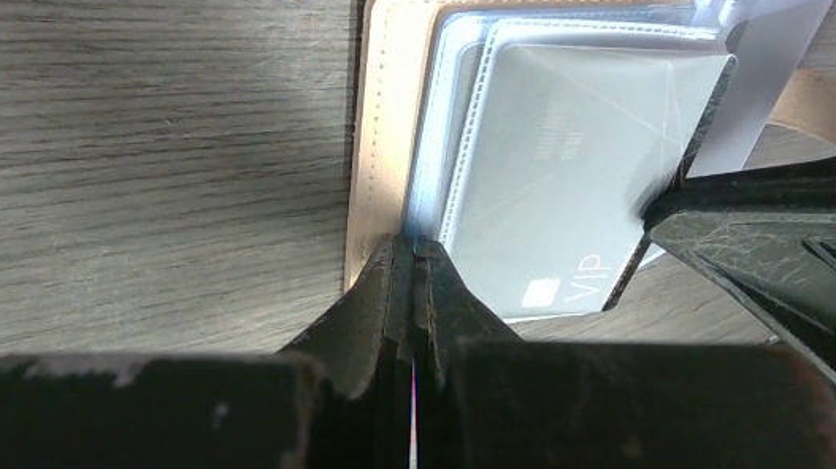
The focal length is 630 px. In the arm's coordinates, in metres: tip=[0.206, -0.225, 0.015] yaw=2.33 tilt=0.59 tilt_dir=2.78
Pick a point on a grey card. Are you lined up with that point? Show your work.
Grey card: at (581, 184)
Going straight down, the gripper lands at: (398, 234)
Offset right in the picture ≈ 0.042 m
Offset up in the picture ≈ 0.011 m
Picture right, in the arm's axes = (cos(yaw), sin(yaw)) = (cos(2.33), sin(2.33)) = (-0.688, 0.725)
Picture up, in the arm's axes = (-sin(yaw), cos(yaw)) = (-0.725, -0.688)
Move = offset right * picture right + offset up * picture up = 0.042 * (-0.688, 0.725) + 0.011 * (-0.725, -0.688) = (-0.037, 0.023) m
New position = tip + move = (0.206, -0.225) + (-0.037, 0.023) = (0.169, -0.202) m
Distance to move = sqrt((-0.037)^2 + 0.023^2) = 0.044 m
Lined up (within 0.02 m)? 0.044 >= 0.02, so no
